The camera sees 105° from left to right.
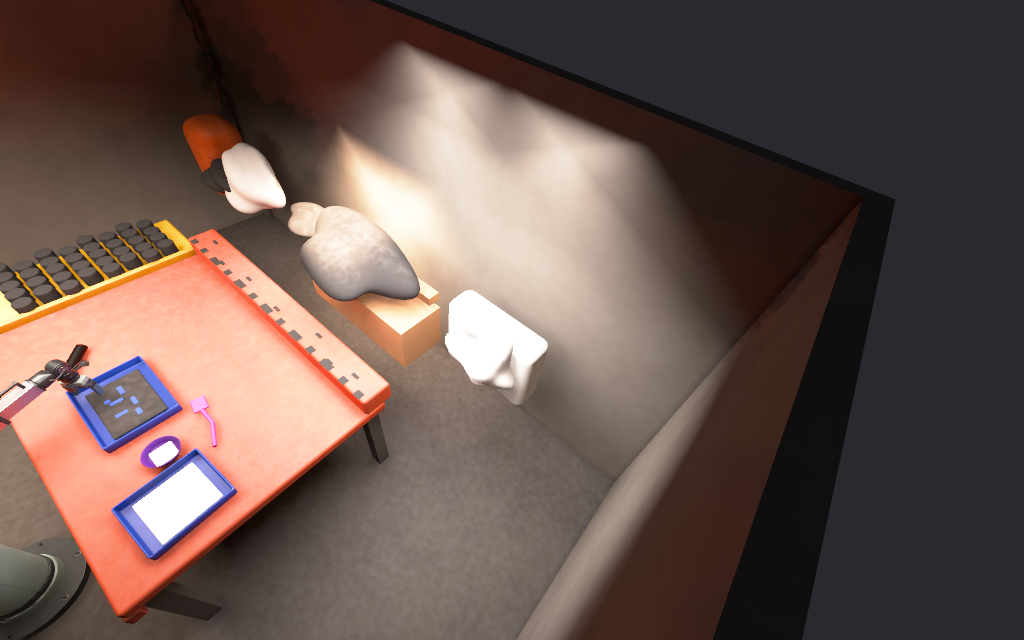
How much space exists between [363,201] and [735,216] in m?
2.560

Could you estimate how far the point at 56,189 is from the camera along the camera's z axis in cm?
308.6

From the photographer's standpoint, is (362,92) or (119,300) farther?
(119,300)

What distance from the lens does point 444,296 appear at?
304.2 cm

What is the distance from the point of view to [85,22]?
2758mm

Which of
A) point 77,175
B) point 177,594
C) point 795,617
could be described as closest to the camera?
point 795,617

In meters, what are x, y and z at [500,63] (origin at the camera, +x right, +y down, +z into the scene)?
(-0.049, -1.085, 1.699)

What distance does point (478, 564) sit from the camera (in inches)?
97.81

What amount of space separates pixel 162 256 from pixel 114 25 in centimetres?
171.3

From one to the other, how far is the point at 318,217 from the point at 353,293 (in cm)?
64.5

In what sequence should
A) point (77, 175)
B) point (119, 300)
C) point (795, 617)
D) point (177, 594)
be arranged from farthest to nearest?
point (77, 175)
point (119, 300)
point (177, 594)
point (795, 617)

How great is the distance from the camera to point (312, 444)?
6.856 feet

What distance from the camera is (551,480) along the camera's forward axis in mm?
2884

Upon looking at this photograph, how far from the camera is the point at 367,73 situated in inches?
88.67

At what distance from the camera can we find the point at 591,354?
233.4cm

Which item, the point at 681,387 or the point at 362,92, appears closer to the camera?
the point at 681,387

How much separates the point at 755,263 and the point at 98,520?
2.930m

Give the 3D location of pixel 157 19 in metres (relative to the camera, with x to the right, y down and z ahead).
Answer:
(-2.662, -2.257, 3.017)

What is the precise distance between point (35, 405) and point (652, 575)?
9.799 feet

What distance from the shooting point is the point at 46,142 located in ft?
9.565

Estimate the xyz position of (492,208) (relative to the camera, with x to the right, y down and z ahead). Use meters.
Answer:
(-0.107, -0.611, 2.201)

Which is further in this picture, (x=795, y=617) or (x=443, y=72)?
(x=443, y=72)

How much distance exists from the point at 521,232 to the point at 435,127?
0.722 metres
